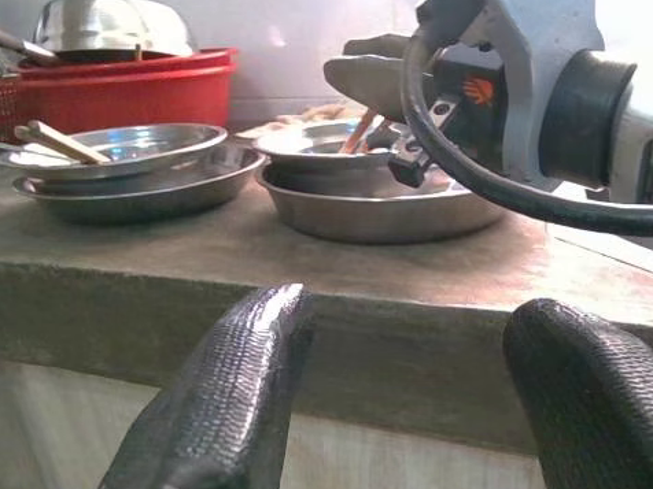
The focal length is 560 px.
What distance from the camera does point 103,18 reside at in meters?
0.674

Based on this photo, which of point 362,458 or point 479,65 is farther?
point 362,458

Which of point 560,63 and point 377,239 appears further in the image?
point 377,239

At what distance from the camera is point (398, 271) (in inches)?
11.42

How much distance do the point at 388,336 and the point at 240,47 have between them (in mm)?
705

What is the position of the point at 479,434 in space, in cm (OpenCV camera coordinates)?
(7.6, 9.4, 26.8)

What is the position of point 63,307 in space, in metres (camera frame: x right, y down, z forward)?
(-0.158, 0.038, 0.348)

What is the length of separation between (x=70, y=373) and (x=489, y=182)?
35.0 centimetres

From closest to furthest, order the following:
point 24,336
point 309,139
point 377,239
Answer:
1. point 377,239
2. point 24,336
3. point 309,139

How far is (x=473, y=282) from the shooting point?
270 millimetres

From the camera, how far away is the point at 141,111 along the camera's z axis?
0.665 m

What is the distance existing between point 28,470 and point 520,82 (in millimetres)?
487

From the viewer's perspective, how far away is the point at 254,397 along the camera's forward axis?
0.065m

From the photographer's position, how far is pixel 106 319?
0.337 metres

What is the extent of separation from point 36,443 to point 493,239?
0.395 metres

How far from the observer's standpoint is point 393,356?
269mm

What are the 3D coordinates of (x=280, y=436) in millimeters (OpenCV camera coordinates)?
(-6, 26, 76)

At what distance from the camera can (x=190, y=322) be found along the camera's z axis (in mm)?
312

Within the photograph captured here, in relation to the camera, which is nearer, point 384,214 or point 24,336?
point 384,214

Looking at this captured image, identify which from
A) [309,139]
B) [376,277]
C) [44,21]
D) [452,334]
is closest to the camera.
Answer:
[452,334]

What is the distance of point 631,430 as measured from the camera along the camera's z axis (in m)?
0.060

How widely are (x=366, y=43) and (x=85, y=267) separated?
20.3 cm

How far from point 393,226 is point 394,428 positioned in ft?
0.360
